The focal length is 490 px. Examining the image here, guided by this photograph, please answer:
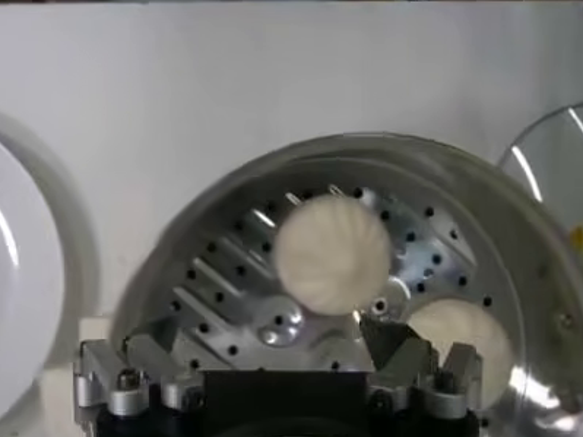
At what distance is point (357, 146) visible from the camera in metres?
0.270

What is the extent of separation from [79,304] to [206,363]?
18.4cm

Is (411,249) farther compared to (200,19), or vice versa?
(200,19)

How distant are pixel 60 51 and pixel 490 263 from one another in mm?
407

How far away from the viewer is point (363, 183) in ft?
1.095

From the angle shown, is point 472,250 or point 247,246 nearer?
point 247,246

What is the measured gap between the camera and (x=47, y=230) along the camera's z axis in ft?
1.331

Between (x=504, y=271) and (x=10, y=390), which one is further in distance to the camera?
(x=10, y=390)

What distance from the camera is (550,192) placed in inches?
21.44

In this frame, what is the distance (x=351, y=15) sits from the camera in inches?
19.46

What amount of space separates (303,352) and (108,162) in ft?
0.832

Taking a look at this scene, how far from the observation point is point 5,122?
0.419 m

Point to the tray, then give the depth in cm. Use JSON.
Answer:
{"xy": [243, 285], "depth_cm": 32.3}

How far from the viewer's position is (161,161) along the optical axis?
0.452 metres

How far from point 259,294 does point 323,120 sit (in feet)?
0.742

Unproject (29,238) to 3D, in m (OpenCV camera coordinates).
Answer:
(-0.232, 0.018, 0.408)

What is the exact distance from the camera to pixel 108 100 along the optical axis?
0.440 m

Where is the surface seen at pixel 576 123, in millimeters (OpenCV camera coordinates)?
(307, -103, 551)
